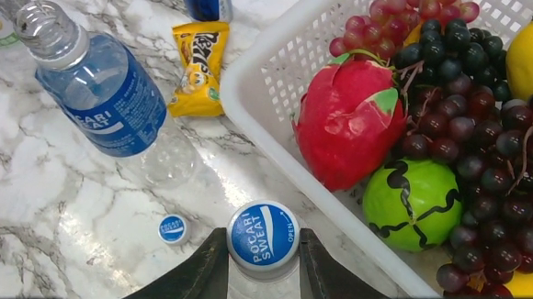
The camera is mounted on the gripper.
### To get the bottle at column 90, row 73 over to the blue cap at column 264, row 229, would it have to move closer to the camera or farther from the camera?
closer

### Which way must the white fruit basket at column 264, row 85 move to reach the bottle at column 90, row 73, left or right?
left

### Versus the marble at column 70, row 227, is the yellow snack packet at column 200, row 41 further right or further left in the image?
right

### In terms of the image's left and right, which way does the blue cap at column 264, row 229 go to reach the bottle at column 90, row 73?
left

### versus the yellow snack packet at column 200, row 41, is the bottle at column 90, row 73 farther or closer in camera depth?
closer

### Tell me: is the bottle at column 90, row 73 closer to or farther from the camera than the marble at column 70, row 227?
closer

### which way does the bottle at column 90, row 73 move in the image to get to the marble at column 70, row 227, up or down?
down

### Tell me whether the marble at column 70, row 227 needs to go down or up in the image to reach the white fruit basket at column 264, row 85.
up

